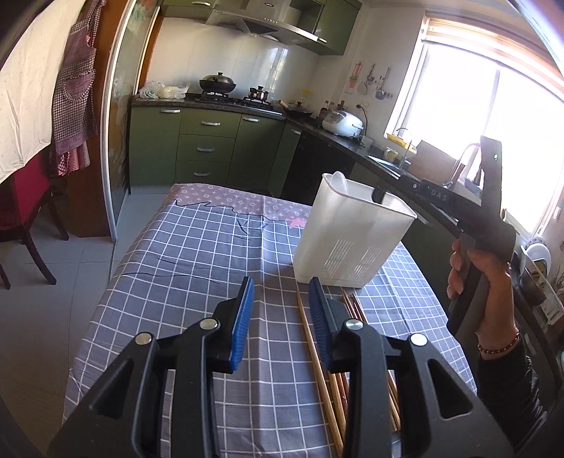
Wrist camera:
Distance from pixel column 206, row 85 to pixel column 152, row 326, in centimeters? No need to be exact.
182 centimeters.
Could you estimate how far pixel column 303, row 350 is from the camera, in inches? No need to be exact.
9 inches.
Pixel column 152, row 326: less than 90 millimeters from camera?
No.
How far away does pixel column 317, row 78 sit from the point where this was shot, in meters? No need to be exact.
1.93 meters.
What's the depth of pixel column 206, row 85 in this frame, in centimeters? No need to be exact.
140 centimeters.
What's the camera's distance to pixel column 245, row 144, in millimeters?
1705 millimeters.
